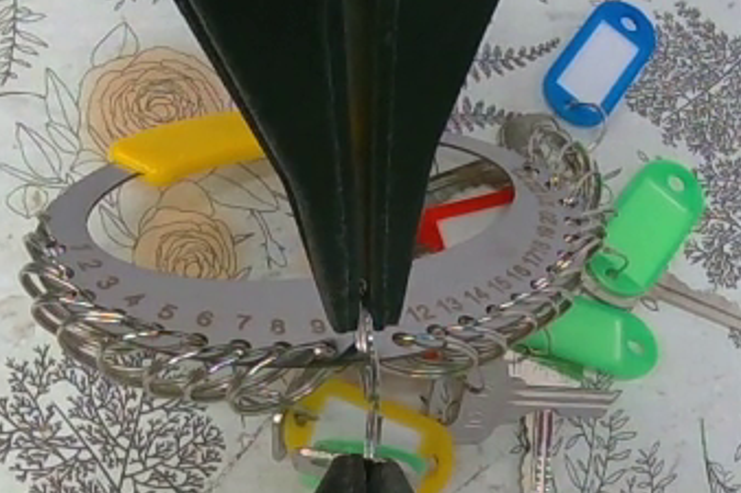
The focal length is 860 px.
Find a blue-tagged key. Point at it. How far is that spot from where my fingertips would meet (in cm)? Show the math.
Where the fingertips would meet: pixel (367, 483), depth ≈ 14.9 cm
Blue-tagged key: pixel (606, 58), depth ≈ 25.0 cm
Ahead = object depth - fingertip depth = 25.0 - 14.9 = 10.1 cm
Right of the fingertips ≈ 6.9 cm
Down from the fingertips ≈ -11.2 cm
Distance = √(ahead² + right² + down²) = √(10.1² + 6.9² + (-11.2)²) = 16.6 cm
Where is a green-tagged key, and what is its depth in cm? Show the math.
Position in the image: (658, 211)
Edges: (616, 209), (679, 249)
Size in pixels = √((679 - 616)² + (249 - 209)²) = 75 px
Actual size ≈ 2.1 cm
Depth = focal length · actual size / size in pixels = 860 · 2.1 / 75 = 24.1 cm
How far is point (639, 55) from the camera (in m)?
0.25
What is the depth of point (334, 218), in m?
0.13
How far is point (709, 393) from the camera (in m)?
0.24
